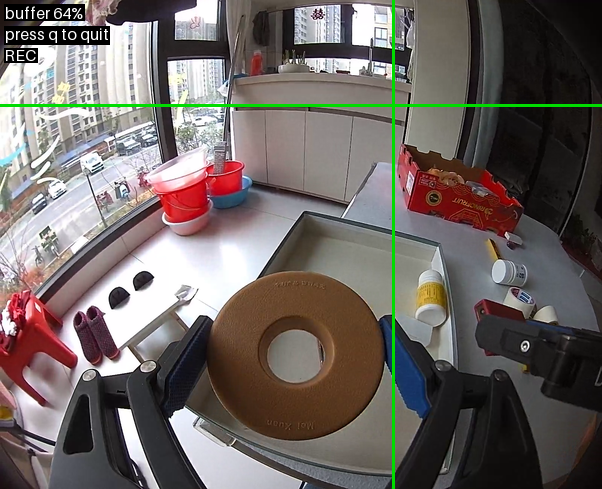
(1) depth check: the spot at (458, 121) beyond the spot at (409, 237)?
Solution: yep
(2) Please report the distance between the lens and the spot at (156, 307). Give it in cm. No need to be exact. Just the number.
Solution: 64
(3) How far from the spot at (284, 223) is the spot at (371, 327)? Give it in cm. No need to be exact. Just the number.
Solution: 126
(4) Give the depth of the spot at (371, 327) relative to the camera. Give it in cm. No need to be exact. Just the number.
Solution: 10
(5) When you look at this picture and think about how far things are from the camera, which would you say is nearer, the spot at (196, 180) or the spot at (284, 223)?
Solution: spot at (196, 180)
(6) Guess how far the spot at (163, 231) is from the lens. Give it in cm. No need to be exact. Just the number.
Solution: 128
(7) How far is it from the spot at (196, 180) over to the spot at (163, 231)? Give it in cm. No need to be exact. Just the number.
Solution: 43
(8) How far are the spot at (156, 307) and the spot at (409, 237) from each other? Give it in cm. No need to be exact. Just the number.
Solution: 72
